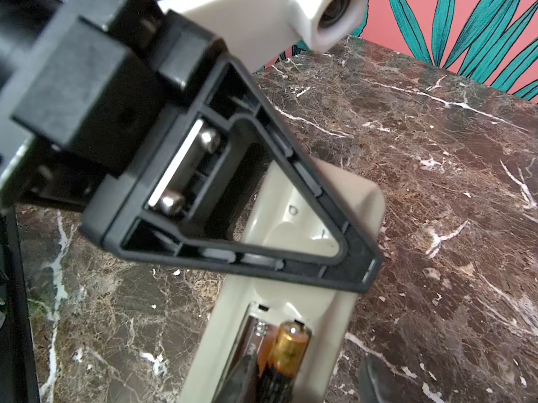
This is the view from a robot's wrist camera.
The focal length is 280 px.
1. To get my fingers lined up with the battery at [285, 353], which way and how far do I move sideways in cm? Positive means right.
-0.6
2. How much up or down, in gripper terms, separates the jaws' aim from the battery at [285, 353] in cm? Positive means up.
+0.7
